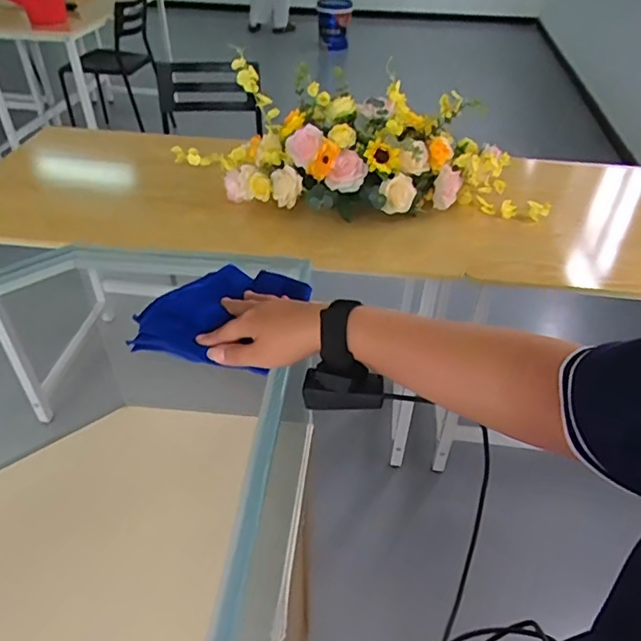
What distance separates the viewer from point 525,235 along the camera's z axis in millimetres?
1195

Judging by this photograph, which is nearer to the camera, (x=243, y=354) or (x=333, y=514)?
(x=243, y=354)

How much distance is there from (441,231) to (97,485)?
0.829 meters

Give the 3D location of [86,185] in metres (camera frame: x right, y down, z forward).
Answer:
(-0.561, -0.322, 1.322)

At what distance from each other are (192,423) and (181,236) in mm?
584

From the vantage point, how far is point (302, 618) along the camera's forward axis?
1.056 meters

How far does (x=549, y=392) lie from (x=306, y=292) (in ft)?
0.950

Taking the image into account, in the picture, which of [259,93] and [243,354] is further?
[259,93]

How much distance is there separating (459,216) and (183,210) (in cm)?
64.4

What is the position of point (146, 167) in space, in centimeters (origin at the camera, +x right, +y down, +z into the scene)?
(-40.9, -36.1, 129.8)

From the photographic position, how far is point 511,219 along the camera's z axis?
1245 mm

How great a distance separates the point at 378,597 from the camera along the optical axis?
1.583m

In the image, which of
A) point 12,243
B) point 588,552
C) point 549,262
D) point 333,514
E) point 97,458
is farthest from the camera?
point 333,514

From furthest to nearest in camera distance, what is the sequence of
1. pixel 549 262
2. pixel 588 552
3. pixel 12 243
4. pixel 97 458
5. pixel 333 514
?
1. pixel 333 514
2. pixel 12 243
3. pixel 549 262
4. pixel 97 458
5. pixel 588 552

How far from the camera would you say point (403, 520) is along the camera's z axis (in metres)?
1.595

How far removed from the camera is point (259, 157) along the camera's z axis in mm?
1227

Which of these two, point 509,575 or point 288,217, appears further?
point 288,217

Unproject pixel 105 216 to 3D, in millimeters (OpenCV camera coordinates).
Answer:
(-515, -250, 1322)

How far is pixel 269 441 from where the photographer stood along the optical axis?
0.459m

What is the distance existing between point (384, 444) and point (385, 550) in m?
0.326

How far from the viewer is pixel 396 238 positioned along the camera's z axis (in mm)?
1156

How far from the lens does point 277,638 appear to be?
616mm

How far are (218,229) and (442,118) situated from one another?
1.825 feet
